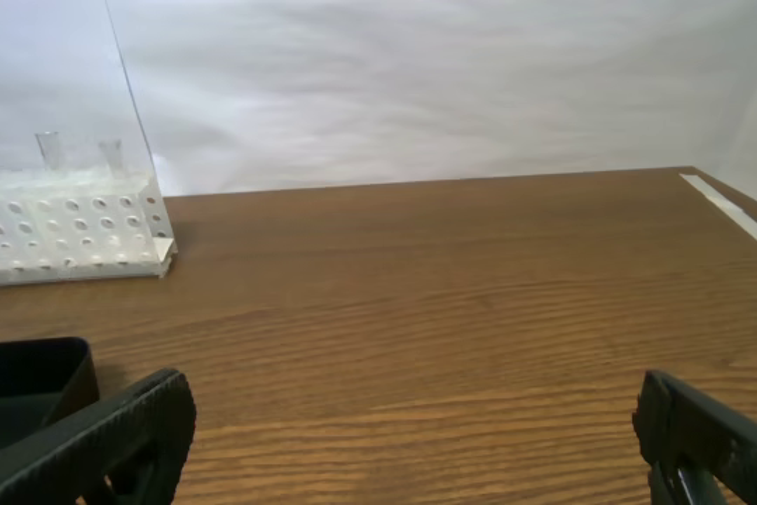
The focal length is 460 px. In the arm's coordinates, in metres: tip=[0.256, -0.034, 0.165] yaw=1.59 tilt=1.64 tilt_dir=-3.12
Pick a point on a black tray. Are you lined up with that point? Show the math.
Black tray: pixel (30, 378)
Spot straight below the gripper: below the picture
Offset right in the picture ≈ -0.267 m
Offset up in the picture ≈ 0.134 m
Picture right, in the arm's axes = (cos(yaw), sin(yaw)) = (cos(1.59), sin(1.59)) = (-0.019, 1.000)
Picture up, in the arm's axes = (-sin(yaw), cos(yaw)) = (-1.000, -0.019)
Move = offset right * picture right + offset up * picture up = -0.267 * (-0.019, 1.000) + 0.134 * (-1.000, -0.019) = (-0.129, -0.270) m
Goal = tip + move = (0.256, -0.034) + (-0.129, -0.270) = (0.127, -0.304) m
Length of the move = sqrt((-0.129)^2 + (-0.270)^2) = 0.299 m
Lined up (within 0.02 m)? 0.299 >= 0.02, so no
